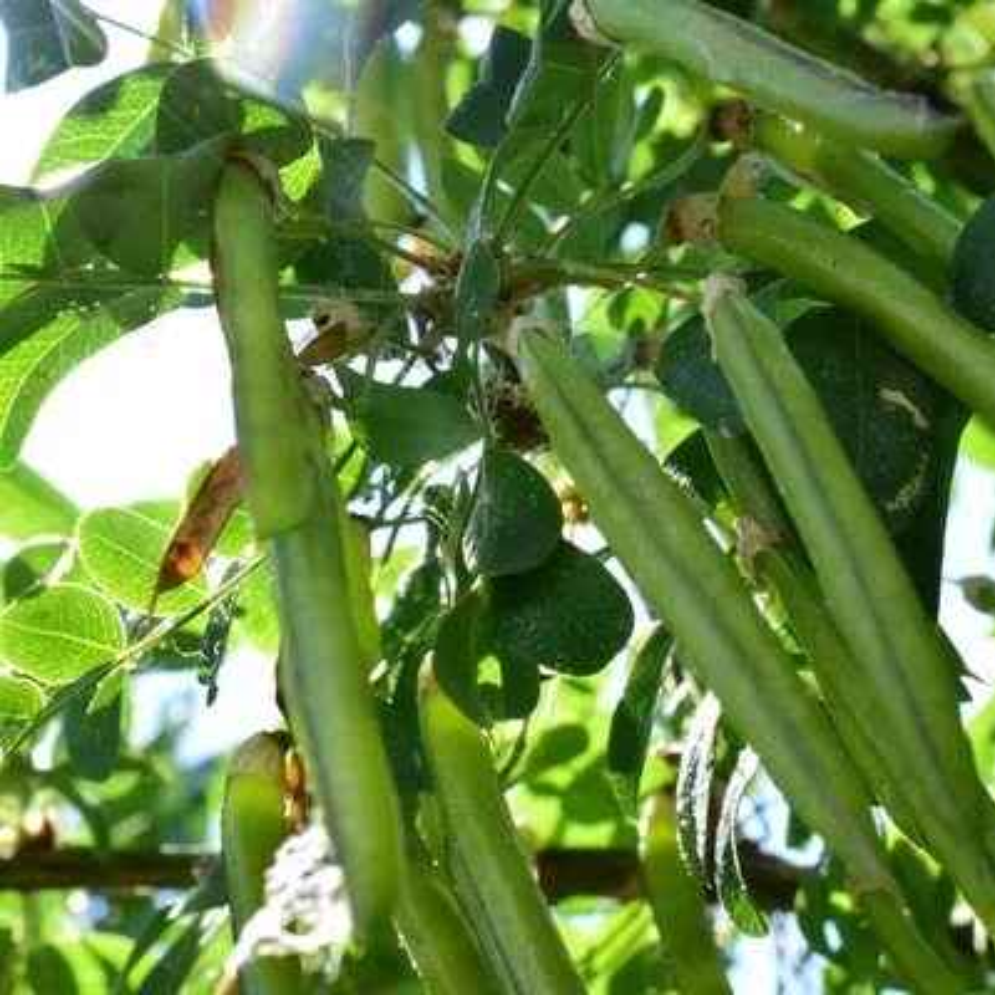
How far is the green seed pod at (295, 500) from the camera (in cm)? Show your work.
Opposite edges: (226, 163), (378, 924)
Real size ≈ 4.6 cm
Apparent size = sqrt((378 - 226)^2 + (924 - 163)^2) = 776 px
Focal length ≈ 3580 px
Depth = focal length * real size / apparent size = 3580 * 4.6 / 776 = 21.2 cm
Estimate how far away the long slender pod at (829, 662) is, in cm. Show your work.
Opposite edges: (719, 432), (902, 832)
Real size ≈ 2.8 cm
Apparent size = sqrt((902 - 719)^2 + (832 - 432)^2) = 440 px
Depth = focal length * real size / apparent size = 3580 * 2.8 / 440 = 22.8 cm
